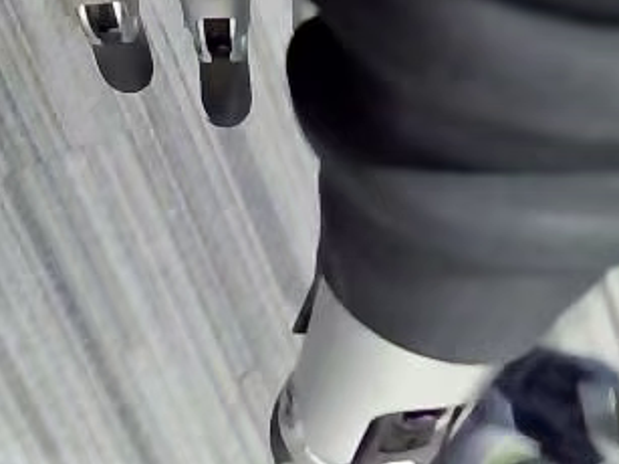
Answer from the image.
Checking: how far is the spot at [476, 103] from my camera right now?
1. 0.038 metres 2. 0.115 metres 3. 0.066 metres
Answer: 3
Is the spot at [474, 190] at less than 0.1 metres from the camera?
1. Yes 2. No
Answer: 1
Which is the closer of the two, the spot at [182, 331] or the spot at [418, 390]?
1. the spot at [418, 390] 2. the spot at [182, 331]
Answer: 1
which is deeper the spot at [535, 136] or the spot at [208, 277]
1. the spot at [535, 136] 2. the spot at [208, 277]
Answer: 2
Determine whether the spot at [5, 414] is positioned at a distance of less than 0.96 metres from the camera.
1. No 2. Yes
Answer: 2
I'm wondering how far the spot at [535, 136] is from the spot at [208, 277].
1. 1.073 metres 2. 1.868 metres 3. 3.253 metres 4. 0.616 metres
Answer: 4
